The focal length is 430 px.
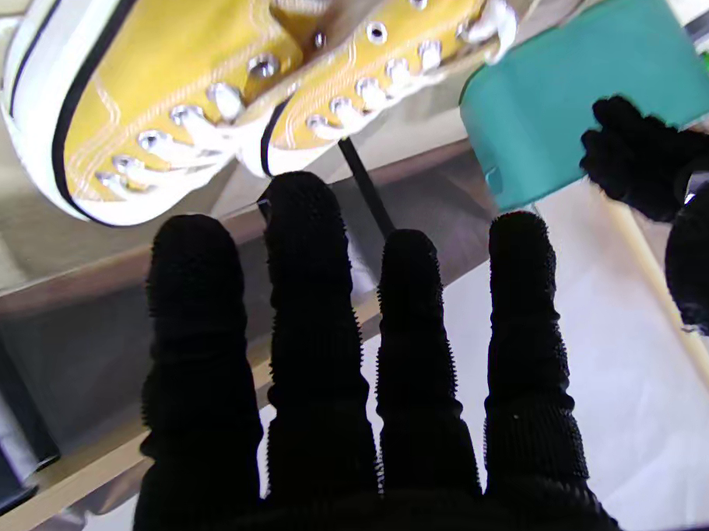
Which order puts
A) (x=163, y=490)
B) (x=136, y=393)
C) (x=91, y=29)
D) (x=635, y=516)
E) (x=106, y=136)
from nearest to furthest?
(x=163, y=490) < (x=91, y=29) < (x=106, y=136) < (x=136, y=393) < (x=635, y=516)

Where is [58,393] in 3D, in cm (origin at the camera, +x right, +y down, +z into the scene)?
(-27.9, 12.1, 43.1)

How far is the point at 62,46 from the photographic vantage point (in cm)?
13.5

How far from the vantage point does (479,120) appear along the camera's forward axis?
0.43 metres

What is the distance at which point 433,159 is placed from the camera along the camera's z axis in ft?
2.27

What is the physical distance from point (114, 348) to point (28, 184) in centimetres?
25.8

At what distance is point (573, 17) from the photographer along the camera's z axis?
394 millimetres

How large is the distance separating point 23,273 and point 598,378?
2.783 feet

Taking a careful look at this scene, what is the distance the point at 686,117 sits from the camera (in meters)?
0.38

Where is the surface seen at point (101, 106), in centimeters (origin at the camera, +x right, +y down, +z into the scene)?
(-8.3, -5.3, 14.8)

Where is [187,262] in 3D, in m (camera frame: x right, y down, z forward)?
(-0.033, -0.001, 0.088)

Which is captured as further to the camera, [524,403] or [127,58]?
[127,58]

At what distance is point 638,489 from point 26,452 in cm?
91.8

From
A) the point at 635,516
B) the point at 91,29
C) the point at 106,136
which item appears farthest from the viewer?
the point at 635,516

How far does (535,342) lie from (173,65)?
135 mm

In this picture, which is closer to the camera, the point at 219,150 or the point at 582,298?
the point at 219,150

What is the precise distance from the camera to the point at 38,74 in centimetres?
14.5

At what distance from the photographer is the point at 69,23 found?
0.13 meters

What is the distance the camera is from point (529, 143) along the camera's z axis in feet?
1.31

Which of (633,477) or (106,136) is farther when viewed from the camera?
(633,477)

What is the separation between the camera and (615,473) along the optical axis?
72.8cm

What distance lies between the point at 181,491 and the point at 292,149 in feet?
0.64

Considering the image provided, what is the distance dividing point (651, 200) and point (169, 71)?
27.4 centimetres
